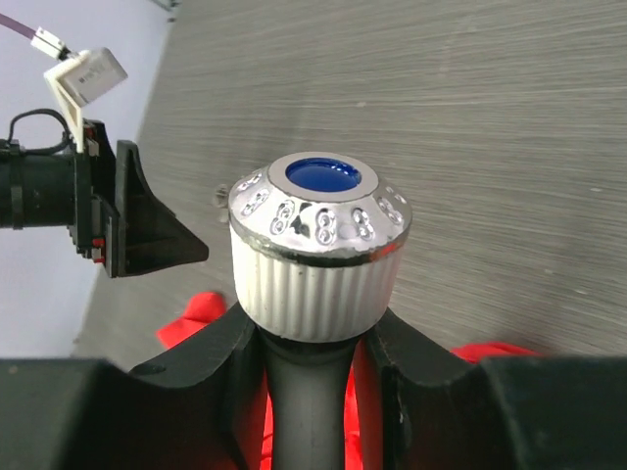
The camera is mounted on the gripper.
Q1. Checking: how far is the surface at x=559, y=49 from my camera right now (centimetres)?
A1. Maybe 29.1 cm.

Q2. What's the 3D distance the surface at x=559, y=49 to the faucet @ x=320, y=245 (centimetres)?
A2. It comes to 30.1 cm.

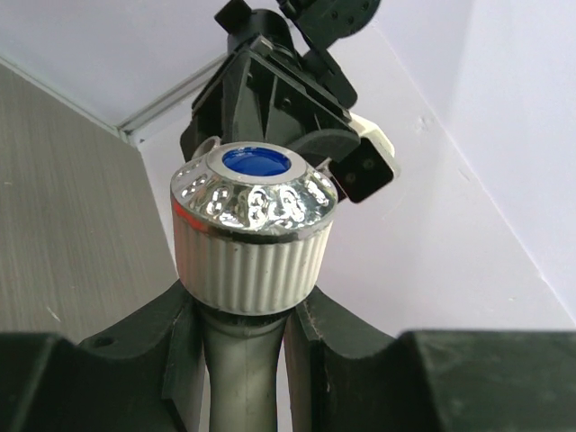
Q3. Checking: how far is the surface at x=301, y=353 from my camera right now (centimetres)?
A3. Maybe 6.8 cm.

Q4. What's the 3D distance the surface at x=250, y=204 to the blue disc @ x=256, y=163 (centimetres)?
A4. It comes to 1.5 cm.

